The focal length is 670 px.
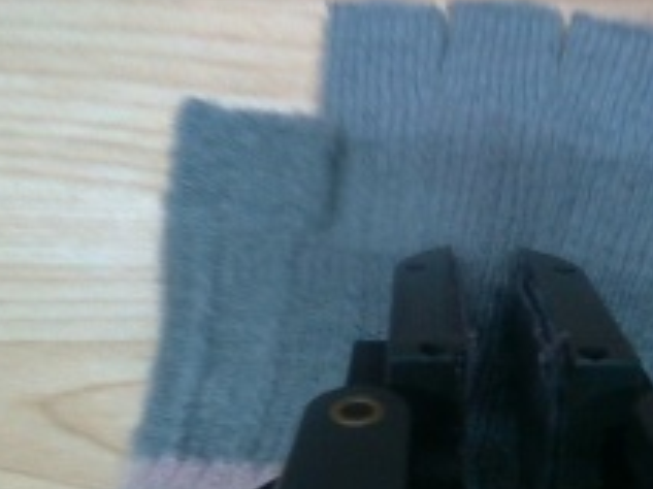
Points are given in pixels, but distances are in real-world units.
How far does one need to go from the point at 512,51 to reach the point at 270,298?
0.063 metres

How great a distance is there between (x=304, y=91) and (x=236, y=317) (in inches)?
2.32

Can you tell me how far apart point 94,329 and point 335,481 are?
89 mm

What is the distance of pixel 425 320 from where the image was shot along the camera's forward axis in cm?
8.2

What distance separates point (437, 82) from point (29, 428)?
98mm

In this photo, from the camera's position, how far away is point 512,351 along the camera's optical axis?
0.092 m

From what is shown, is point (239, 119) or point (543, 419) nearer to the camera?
point (543, 419)

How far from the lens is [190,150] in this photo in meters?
0.144

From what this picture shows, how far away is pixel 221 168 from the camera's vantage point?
140mm

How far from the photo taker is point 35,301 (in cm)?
14.1

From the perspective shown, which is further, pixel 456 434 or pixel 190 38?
pixel 190 38

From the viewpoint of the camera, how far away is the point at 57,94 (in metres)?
0.163

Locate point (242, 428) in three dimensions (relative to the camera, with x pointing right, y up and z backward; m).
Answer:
(-0.012, -0.028, -0.104)

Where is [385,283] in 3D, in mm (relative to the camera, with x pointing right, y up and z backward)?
(9, -6, -103)

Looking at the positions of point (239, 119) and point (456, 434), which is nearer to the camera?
point (456, 434)

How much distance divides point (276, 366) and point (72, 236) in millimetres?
63

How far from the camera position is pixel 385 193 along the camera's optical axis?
0.364 ft

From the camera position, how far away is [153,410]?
12.5 cm

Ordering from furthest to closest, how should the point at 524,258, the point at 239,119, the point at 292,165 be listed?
the point at 239,119 → the point at 292,165 → the point at 524,258

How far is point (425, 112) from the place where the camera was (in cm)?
11.7

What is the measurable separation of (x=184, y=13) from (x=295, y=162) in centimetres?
6.6

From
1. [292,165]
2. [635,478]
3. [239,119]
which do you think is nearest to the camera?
[635,478]

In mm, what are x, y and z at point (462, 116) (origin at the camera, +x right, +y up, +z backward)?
(24, 22, -114)
